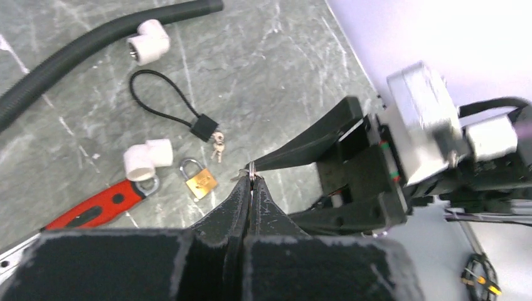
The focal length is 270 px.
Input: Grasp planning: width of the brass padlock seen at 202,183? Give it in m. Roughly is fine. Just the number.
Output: 0.03
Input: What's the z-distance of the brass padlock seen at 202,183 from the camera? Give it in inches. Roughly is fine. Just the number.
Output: 16
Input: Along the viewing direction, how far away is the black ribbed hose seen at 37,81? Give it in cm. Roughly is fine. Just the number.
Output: 31
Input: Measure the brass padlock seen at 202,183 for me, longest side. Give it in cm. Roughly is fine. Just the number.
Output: 6
